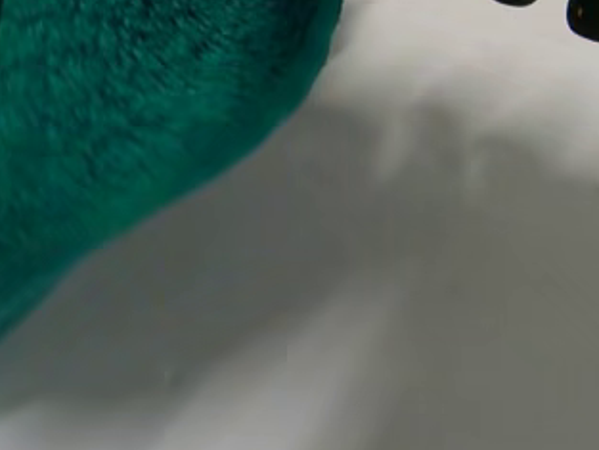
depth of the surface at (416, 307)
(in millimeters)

about 151mm

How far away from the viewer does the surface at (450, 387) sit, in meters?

about 0.135m

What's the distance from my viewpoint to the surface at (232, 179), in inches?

about 7.3in

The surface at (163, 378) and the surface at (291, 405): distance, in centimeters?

about 2.4cm

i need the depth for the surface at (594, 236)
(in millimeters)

about 170mm

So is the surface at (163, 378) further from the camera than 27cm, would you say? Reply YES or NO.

NO

